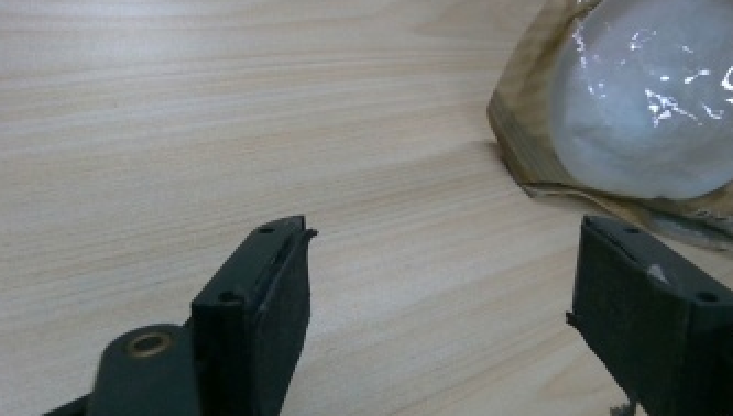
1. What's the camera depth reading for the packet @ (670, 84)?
Looks like 0.173 m.
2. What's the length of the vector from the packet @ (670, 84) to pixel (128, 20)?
0.213 m or so.
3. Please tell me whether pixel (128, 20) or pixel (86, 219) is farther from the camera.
Looks like pixel (128, 20).
